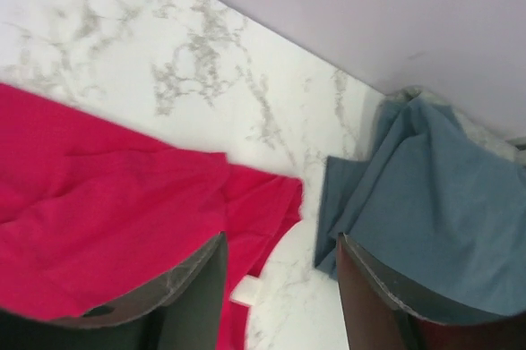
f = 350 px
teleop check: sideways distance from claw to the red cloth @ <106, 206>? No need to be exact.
15 centimetres left, more or less.
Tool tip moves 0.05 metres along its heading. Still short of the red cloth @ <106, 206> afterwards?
yep
